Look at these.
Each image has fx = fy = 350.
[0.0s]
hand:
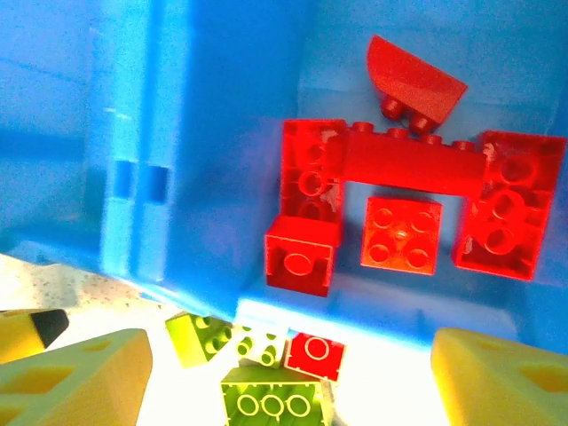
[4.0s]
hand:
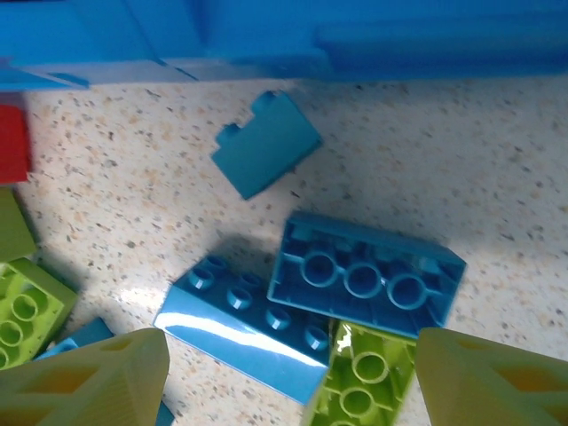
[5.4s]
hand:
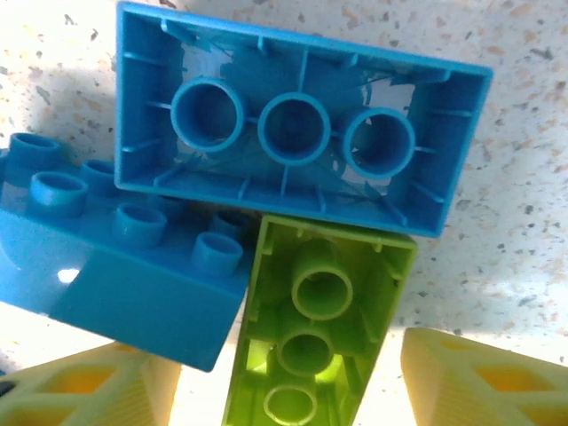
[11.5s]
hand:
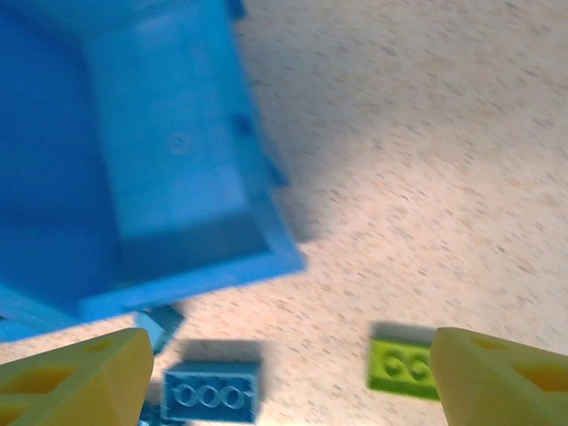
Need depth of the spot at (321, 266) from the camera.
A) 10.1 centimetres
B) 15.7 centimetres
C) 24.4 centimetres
C)

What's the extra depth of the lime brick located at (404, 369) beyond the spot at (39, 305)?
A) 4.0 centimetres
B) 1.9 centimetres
A)

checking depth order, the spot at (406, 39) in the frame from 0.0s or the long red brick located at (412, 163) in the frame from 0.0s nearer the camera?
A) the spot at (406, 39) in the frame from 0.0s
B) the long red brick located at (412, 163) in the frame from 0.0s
B)

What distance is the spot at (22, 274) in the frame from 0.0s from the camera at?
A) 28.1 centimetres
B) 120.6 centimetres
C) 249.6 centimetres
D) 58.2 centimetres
A)

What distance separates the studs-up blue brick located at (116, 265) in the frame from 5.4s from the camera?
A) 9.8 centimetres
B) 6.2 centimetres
B)

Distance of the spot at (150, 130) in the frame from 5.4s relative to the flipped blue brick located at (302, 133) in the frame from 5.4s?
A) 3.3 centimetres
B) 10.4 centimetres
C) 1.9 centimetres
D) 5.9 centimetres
A)

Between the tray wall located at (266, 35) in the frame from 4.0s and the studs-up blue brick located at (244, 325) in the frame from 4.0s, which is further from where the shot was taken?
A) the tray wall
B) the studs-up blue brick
B)

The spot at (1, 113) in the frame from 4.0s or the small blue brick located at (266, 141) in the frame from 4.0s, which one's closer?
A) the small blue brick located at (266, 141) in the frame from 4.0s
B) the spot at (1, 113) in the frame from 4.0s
A)

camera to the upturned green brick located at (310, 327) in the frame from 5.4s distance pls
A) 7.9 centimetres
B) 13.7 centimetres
A)

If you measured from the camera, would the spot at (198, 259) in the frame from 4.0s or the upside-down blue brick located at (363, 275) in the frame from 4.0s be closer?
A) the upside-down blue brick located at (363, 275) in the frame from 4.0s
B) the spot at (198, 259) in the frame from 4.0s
A)

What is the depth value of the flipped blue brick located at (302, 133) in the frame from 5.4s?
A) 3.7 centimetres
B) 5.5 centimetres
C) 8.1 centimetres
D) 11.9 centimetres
C)

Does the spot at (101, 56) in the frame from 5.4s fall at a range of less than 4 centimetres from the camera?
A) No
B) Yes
A)

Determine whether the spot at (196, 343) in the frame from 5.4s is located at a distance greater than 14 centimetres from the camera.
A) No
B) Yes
A)

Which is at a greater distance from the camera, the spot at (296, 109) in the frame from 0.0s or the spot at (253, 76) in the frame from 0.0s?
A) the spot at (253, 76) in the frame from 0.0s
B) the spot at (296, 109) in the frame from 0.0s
B)

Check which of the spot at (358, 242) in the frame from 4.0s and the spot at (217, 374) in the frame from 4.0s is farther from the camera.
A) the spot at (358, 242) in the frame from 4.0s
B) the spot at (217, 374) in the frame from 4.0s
B)

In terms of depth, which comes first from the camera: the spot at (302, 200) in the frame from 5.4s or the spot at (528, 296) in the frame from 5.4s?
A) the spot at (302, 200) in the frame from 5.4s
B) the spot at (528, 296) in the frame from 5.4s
A)

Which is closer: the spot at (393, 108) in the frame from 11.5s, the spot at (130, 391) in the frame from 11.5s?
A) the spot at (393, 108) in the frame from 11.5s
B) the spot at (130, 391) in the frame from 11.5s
B)

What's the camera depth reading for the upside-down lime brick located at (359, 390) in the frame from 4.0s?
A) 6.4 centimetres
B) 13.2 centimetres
B)

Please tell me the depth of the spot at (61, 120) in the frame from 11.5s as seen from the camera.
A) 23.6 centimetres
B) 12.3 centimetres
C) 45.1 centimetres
A)

